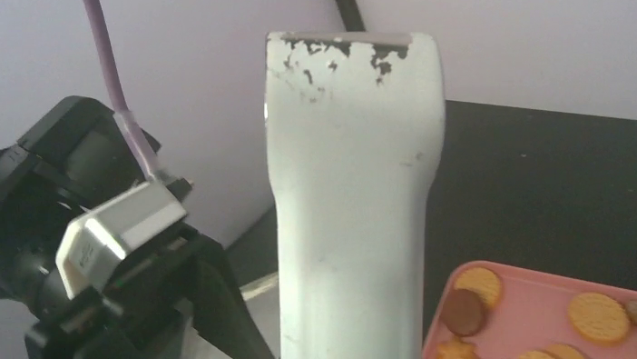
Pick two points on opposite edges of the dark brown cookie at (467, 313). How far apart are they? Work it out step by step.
True size ~ 4.2 cm
Edges: (441, 313), (485, 313)
Size in pixels = 485 - 441 = 44 px
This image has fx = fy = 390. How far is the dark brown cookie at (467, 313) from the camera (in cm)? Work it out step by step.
Distance from the camera = focal length * true size / size in pixels = 390 * 4.2 / 44 = 37.2 cm
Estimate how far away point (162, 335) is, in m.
0.221
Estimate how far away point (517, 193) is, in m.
0.507
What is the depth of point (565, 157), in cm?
52.7
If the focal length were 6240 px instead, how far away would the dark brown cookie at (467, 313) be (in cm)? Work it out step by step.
Distance from the camera = focal length * true size / size in pixels = 6240 * 4.2 / 44 = 595.6 cm
